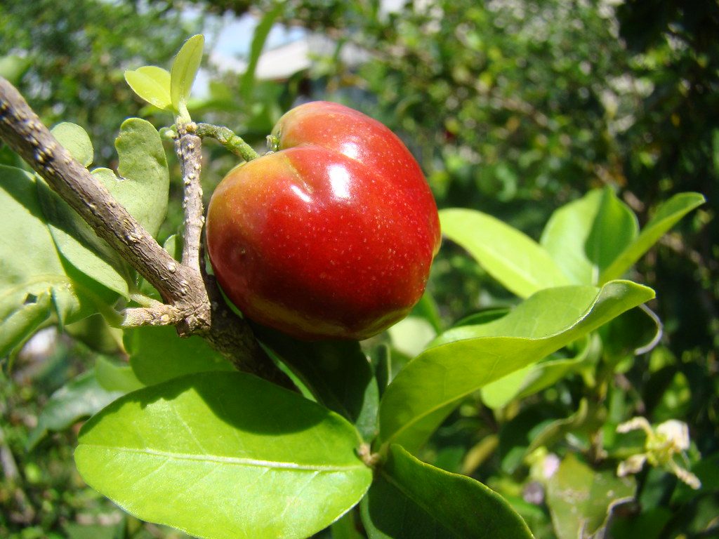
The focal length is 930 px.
the point at (x=114, y=271) depth from viewpoint ... 9.1 cm.
3D distance between the green leaf @ (x=494, y=354) and the red acerola fruit @ (x=326, y=229) ... 2.1 cm.
the leaf midrib @ (x=232, y=460) range from camera ... 9.5 cm.
the small green stem @ (x=227, y=140) distance from lens ... 9.6 cm.
